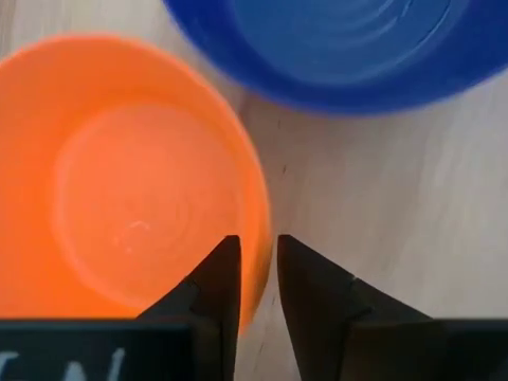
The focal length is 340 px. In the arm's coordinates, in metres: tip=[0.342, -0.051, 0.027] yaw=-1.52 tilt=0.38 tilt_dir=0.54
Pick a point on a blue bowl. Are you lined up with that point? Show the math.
Blue bowl: at (336, 56)
Where the gripper would land: (260, 254)
Offset right in the image ~ 0.026 m
Offset up in the image ~ 0.072 m
Image right, in the arm's axes = (cos(yaw), sin(yaw)) = (cos(-1.52), sin(-1.52)) = (0.051, -0.999)
Image up, in the arm's axes = (-sin(yaw), cos(yaw)) = (0.999, 0.051)
Move = offset right * image right + offset up * image up = 0.026 * (0.051, -0.999) + 0.072 * (0.999, 0.051) = (0.073, -0.022) m
Goal = tip + move = (0.342, -0.051) + (0.073, -0.022) = (0.415, -0.073) m
Length of the move = sqrt(0.073**2 + (-0.022)**2) = 0.076 m
Lined up (within 0.02 m)? 0.076 >= 0.02, so no
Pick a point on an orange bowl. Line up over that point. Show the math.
Orange bowl: at (101, 179)
Where the gripper would land: (260, 254)
Offset right in the image ~ -0.075 m
Offset up in the image ~ 0.026 m
Image right, in the arm's axes = (cos(yaw), sin(yaw)) = (cos(-1.52), sin(-1.52)) = (0.051, -0.999)
Image up, in the arm's axes = (-sin(yaw), cos(yaw)) = (0.999, 0.051)
Move = offset right * image right + offset up * image up = -0.075 * (0.051, -0.999) + 0.026 * (0.999, 0.051) = (0.022, 0.076) m
Goal = tip + move = (0.342, -0.051) + (0.022, 0.076) = (0.364, 0.025) m
Length of the move = sqrt(0.022**2 + 0.076**2) = 0.079 m
Lined up before the move (within 0.02 m)? 0.079 >= 0.02, so no
